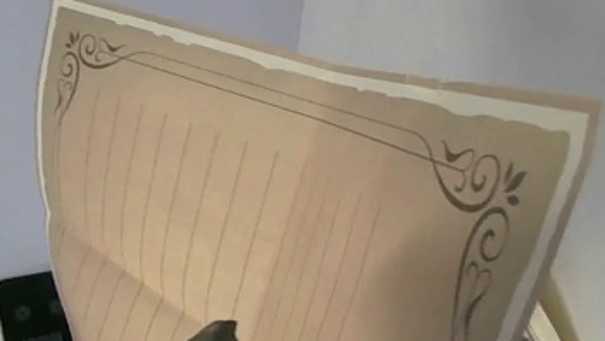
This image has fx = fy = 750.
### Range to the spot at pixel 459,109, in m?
roughly 0.125 m

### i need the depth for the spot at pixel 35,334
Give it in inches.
roughly 16.2 in

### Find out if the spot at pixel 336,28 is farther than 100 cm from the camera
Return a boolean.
false

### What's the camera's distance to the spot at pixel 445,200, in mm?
roughly 127 mm

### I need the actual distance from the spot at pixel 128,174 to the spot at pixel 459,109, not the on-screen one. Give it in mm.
roughly 147 mm

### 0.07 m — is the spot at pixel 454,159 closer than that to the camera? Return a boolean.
false

